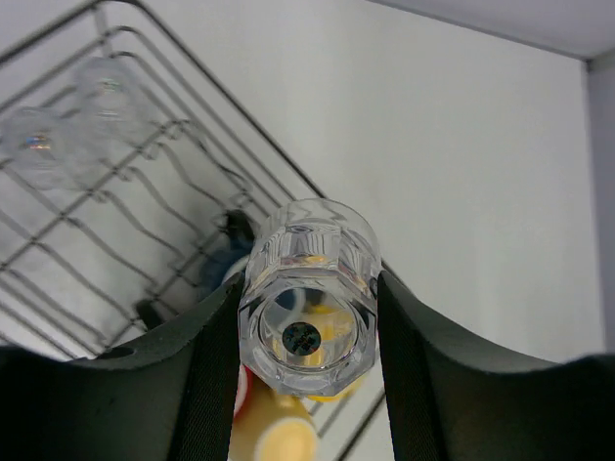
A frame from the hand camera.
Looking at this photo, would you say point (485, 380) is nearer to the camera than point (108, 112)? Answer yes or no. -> yes
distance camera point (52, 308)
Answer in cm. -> 34.5 centimeters
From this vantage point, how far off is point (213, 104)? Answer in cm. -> 42.4 centimeters
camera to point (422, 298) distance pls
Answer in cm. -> 52.9 centimeters
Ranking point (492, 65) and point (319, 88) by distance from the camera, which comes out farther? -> point (492, 65)
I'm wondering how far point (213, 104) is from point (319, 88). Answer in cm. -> 13.8 centimeters
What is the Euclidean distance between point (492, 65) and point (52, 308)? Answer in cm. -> 69.2 centimeters
